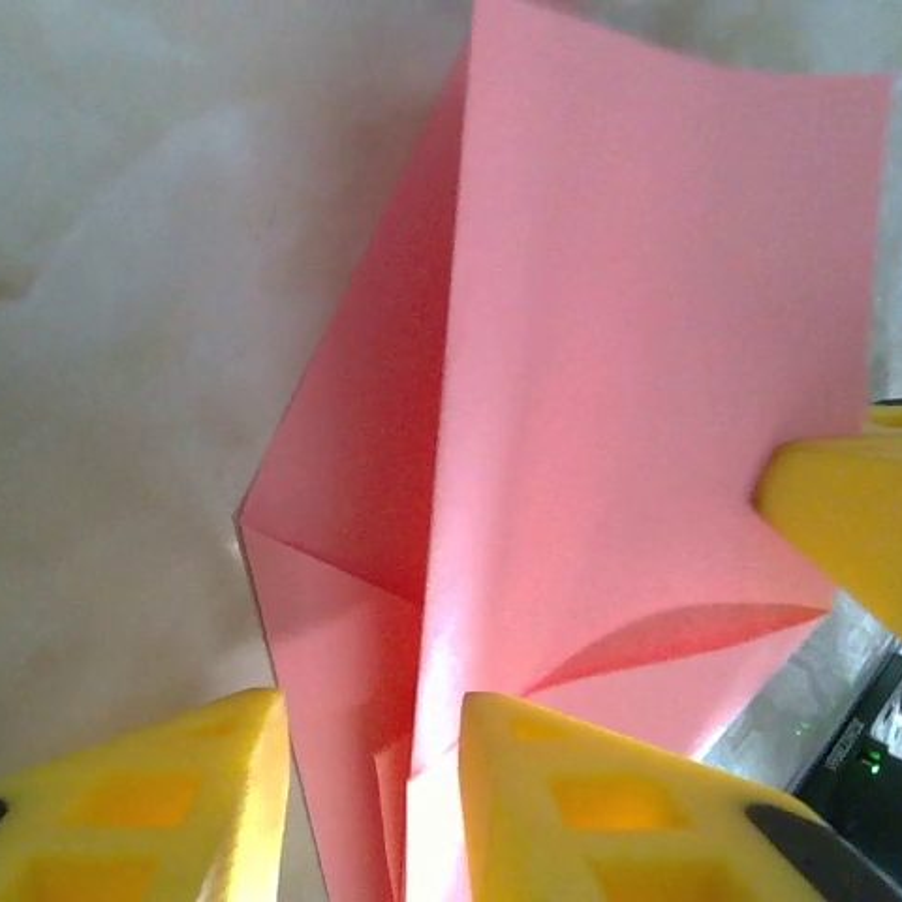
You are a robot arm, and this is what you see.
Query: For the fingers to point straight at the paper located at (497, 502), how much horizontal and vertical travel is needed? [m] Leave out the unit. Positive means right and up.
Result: [+0.019, +0.015]
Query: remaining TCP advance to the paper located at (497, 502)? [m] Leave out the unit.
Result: 0.032
